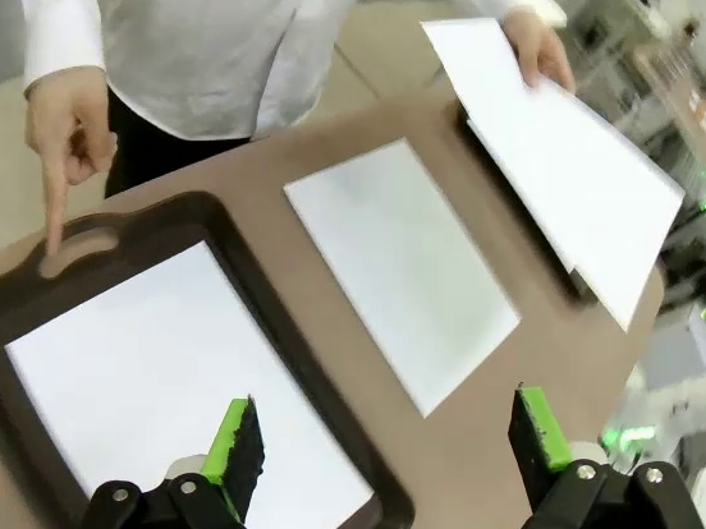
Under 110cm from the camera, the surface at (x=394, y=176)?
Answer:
yep
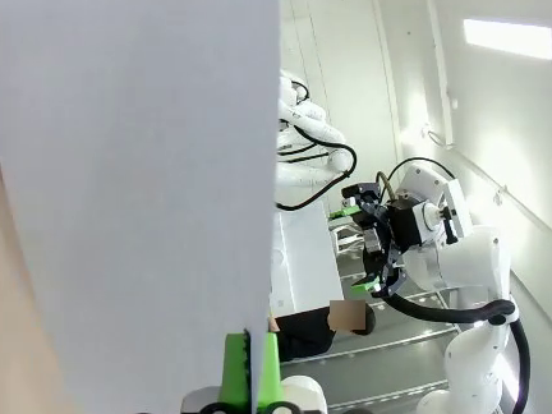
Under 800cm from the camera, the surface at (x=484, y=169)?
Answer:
yep
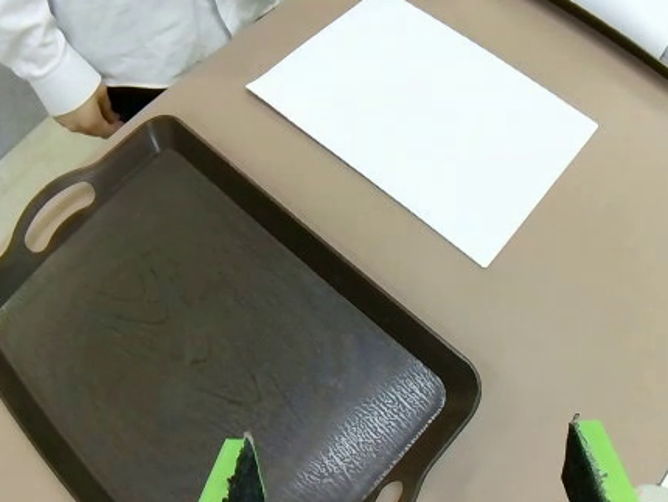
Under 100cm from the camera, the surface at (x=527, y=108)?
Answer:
yep
